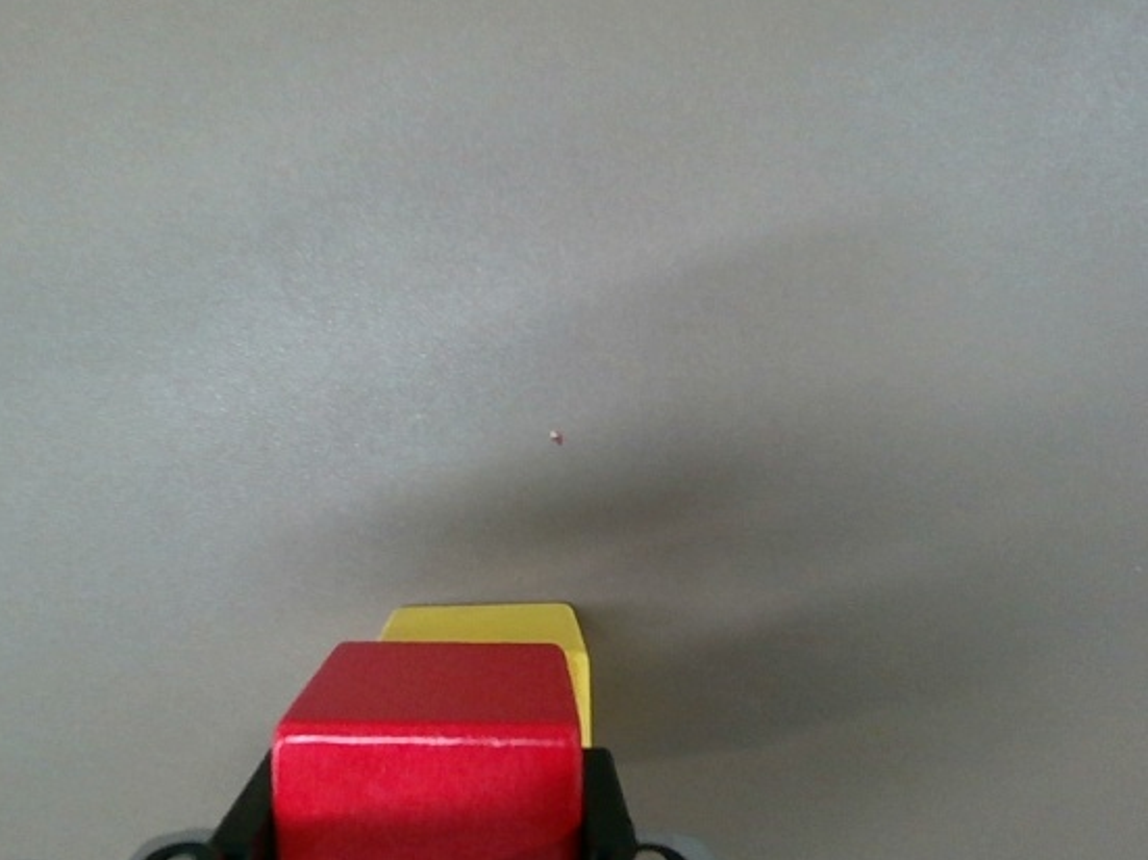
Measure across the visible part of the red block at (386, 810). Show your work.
True size ≈ 4.7 cm
Edge pixels: (276, 810), (580, 810)
Apparent size = 580 − 276 = 304 px
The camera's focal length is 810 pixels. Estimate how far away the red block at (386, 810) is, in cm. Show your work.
Distance = focal length × true size / apparent size = 810 × 4.7 / 304 = 12.5 cm
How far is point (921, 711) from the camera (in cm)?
22.2
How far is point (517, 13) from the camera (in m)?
0.204
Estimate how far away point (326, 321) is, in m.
0.213
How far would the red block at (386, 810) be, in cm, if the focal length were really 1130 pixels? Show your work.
Distance = focal length × true size / apparent size = 1130 × 4.7 / 304 = 17.5 cm
